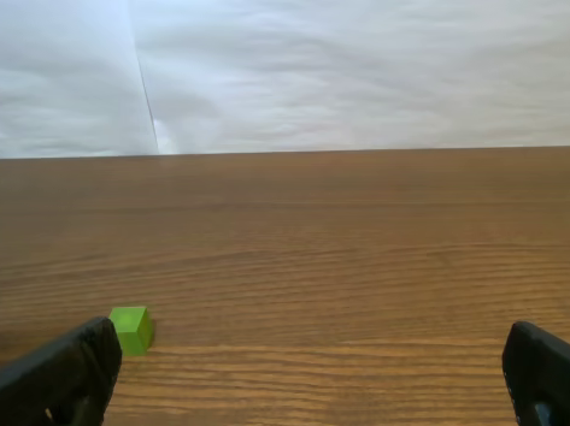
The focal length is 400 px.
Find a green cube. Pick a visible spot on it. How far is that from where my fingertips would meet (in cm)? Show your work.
Where the fingertips would meet: at (310, 341), depth ≈ 9.9 cm
Green cube: at (130, 318), depth ≈ 30.4 cm
Forward = object depth - fingertip depth = 30.4 - 9.9 = 20.5 cm
Right of the fingertips ≈ -13.8 cm
Down from the fingertips ≈ 4.5 cm
Straight-line distance = √(forward² + right² + down²) = √(20.5² + (-13.8)² + 4.5²) = 25.1 cm
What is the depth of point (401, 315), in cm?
33.4
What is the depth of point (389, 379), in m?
0.282
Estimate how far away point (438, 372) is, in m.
0.287
